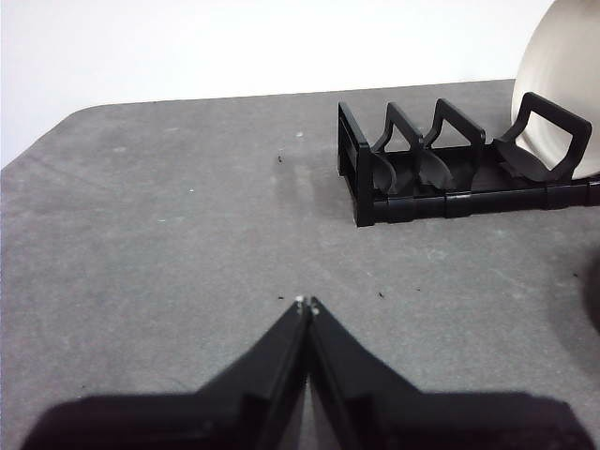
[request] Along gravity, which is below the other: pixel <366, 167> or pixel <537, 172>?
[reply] Pixel <537, 172>.
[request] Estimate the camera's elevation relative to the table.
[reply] 21.4 cm.
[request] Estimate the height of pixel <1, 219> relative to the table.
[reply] 0.0 cm.
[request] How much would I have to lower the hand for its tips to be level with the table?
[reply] 11.9 cm.
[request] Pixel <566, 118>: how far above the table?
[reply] 7.2 cm.
